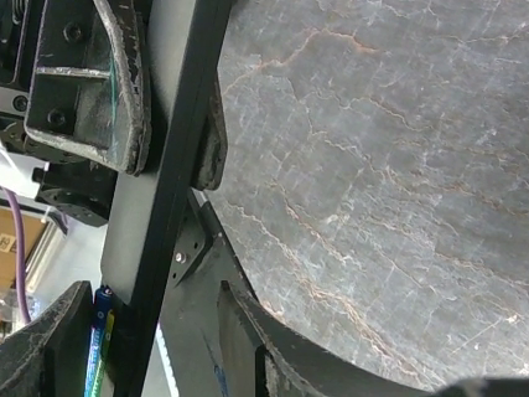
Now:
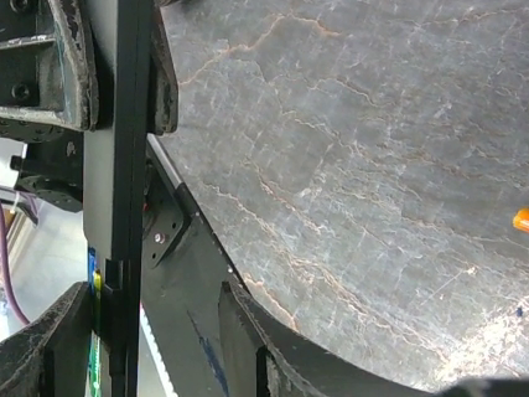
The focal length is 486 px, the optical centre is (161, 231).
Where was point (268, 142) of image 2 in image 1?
[295, 163]
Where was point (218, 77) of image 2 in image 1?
[249, 93]
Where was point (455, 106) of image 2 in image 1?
[500, 132]
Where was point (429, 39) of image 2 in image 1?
[474, 57]
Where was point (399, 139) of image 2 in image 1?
[436, 166]
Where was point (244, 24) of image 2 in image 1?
[278, 39]
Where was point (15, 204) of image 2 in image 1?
[46, 213]
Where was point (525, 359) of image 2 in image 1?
out of view
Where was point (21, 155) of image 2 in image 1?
[44, 168]
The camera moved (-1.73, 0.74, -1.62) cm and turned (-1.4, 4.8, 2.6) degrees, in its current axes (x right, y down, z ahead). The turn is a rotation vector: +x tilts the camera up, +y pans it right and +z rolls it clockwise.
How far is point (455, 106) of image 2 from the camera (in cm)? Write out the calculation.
Match in image 1: (500, 132)
Lens distortion: too large to triangulate
Depth by eye: about 26.9 cm
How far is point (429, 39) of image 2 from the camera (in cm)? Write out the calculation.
Match in image 1: (474, 57)
Lens distortion: small
Without the rotation = (474, 57) rotated by (1.4, -4.8, -2.6) degrees = (414, 40)
Parallax in x = 414 - 429 = -15 px
Pixels from centre = 414 - 161 = 253 px
Depth = (focal length * move right - pixels from centre * move ahead) / parallax = (486 * (-1.73) - 253 * (-1.62)) / (-15) = (-840.78 - (-409.86)) / (-15) = -430.92 / (-15) = 28.7 cm
